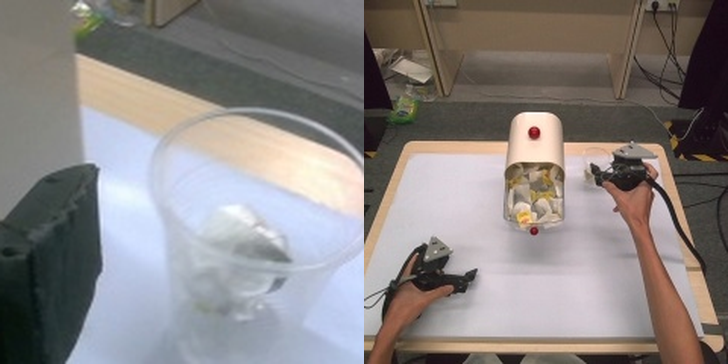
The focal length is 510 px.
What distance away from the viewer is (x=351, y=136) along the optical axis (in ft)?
4.57

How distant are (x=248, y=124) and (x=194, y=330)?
0.251ft

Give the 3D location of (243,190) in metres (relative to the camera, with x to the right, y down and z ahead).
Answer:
(0.024, 0.003, 0.195)

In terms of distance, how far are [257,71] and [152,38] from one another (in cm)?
37.8

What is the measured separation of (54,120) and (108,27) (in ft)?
5.33

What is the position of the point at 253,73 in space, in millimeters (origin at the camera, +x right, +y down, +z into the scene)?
(227, -345, 1589)

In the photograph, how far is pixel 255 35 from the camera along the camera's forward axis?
1757 millimetres

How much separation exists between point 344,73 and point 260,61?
0.907 ft

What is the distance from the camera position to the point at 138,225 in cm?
26.2

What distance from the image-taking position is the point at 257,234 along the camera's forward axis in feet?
0.65

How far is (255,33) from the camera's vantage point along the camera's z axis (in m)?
1.77

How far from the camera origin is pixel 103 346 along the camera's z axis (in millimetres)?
214

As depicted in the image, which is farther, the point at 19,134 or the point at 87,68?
the point at 87,68

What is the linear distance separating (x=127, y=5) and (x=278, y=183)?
1823 millimetres

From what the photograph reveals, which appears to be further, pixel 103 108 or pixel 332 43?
pixel 332 43

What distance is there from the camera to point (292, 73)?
5.261 feet

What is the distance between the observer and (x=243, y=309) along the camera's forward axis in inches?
6.32

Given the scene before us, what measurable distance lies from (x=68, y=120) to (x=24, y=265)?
0.15 m

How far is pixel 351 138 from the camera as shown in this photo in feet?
4.55

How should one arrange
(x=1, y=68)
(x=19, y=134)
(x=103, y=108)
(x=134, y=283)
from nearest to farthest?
(x=1, y=68)
(x=19, y=134)
(x=134, y=283)
(x=103, y=108)

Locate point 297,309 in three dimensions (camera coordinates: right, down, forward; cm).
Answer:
(3.7, 4.1, 16.3)

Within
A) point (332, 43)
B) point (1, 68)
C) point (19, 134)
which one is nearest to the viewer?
point (1, 68)

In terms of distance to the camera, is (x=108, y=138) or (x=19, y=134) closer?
(x=19, y=134)
